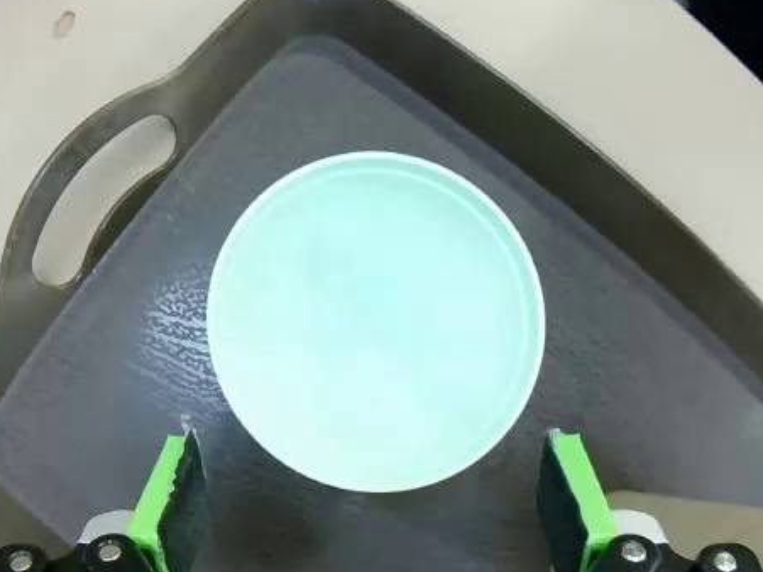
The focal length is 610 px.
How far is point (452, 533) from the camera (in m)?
0.240
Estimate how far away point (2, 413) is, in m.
0.224
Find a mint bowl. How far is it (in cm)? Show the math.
Pixel: (374, 320)
Endpoints: (375, 151), (375, 491)
Span in the image = 491 - 151 = 340 px
Physical span ≈ 11.1 cm
Distance = focal length * physical span / span in the image = 610 * 11.1 / 340 = 19.9 cm
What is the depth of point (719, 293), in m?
0.260
